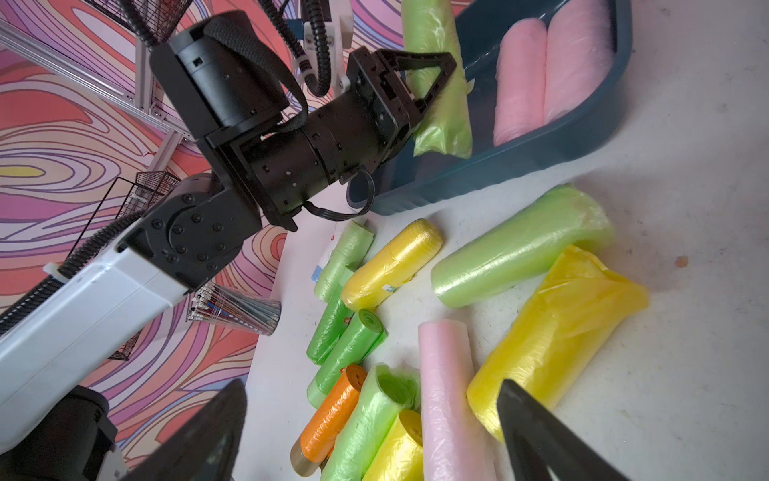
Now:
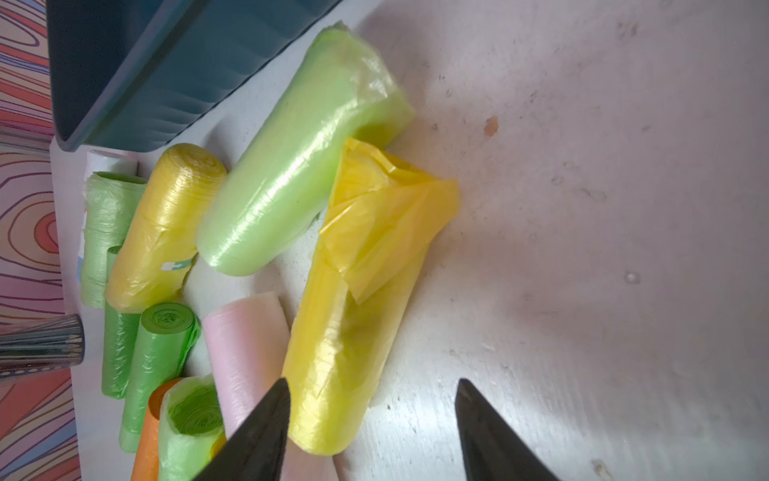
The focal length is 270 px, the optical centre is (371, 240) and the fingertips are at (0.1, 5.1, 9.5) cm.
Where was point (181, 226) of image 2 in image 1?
[406, 265]
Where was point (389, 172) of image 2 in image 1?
[602, 270]
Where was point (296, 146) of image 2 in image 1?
[530, 240]
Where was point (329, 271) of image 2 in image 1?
[542, 315]
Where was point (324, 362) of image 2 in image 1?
[525, 370]
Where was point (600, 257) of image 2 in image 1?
out of view
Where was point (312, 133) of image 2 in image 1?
[542, 236]
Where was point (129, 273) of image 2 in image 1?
[363, 283]
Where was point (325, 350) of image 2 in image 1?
[528, 363]
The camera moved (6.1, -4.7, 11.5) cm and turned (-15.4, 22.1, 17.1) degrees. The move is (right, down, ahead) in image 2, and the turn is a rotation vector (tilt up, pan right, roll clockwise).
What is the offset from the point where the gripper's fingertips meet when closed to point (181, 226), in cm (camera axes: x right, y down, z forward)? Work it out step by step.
Same point in image 1: (406, 265)
Lens distortion: small
Corrected for the turn = (406, 265) rotated by (15.4, -22.1, -17.1) degrees = (296, 196)
Parallax in x = 296 − 181 = 115 px
Pixels from centre = 296 − 371 = -75 px
Depth = (focal length × move right − pixels from centre × move ahead) / parallax = (270 × 6.1 − (-75) × 11.5) / 115 = (1647 − (-862.5)) / 115 = 2509.5 / 115 = 21.8 cm
Right of the camera = (x − centre x) × depth / focal length = (181 − 371) × 21.8 / 270 = -15.3 cm
Down from the camera = (y − centre y) × depth / focal length = (226 − 240) × 21.8 / 270 = -1.1 cm
From the fingertips = (right, down, depth) − fingertips = (-15.3, -1.1, 21.8) − (0.1, 5.1, 9.5) = (-15.4, -6.2, 12.3) cm
Between the fingers? no
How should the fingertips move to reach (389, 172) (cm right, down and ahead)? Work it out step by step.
Same point in image 1: (602, 270)
Lens distortion: small
Corrected for the turn = (602, 270) rotated by (15.4, -22.1, -17.1) degrees = (455, 154)
Parallax in x = 455 − 389 = 66 px
Pixels from centre = 455 − 371 = 84 px
Depth = (focal length × move right − pixels from centre × move ahead) / parallax = (270 × 6.1 − 84 × 11.5) / 66 = (1647 − 966) / 66 = 681 / 66 = 10.3 cm
Right of the camera = (x − centre x) × depth / focal length = (389 − 371) × 10.3 / 270 = 0.7 cm
Down from the camera = (y − centre y) × depth / focal length = (172 − 240) × 10.3 / 270 = -2.6 cm
From the fingertips = (right, down, depth) − fingertips = (0.7, -2.6, 10.3) − (0.1, 5.1, 9.5) = (0.6, -7.7, 0.8) cm
Between the fingers? no
